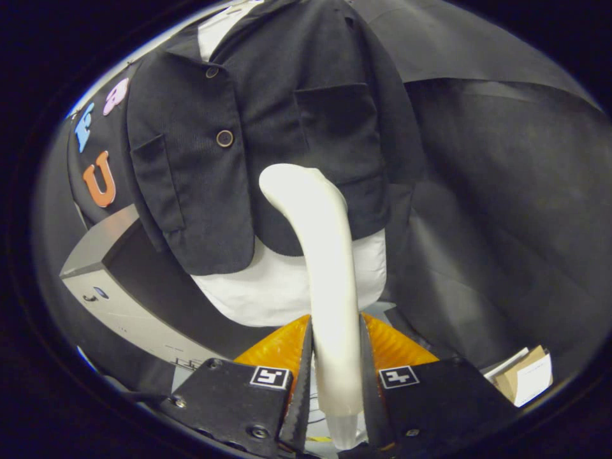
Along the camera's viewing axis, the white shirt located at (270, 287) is 29 cm out.
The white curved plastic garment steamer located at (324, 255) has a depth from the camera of 13 cm.
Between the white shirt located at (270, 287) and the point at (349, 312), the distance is 20 cm.
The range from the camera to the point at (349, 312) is 11 cm.
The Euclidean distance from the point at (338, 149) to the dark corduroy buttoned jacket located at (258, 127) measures 10 cm.
